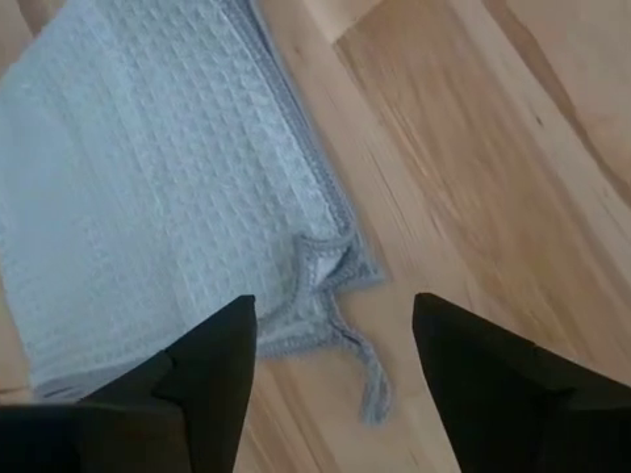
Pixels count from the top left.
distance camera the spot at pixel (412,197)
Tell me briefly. Around 13.1 cm.
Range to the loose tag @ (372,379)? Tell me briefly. 14.0 cm.
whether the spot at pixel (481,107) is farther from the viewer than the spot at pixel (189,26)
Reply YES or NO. NO
